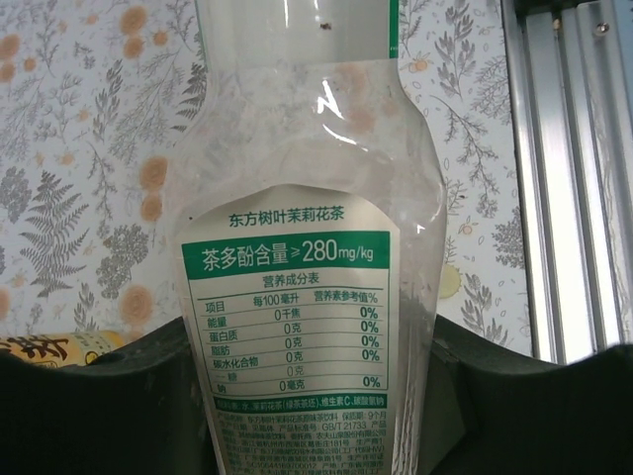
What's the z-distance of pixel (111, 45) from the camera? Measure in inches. 19.3 in
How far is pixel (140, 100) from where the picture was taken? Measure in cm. 46.0 cm
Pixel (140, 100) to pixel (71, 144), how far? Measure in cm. 10.6 cm
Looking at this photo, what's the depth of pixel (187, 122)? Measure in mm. 438 mm
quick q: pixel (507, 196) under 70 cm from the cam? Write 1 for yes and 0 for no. 1
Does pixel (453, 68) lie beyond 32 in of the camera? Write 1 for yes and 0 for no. 0
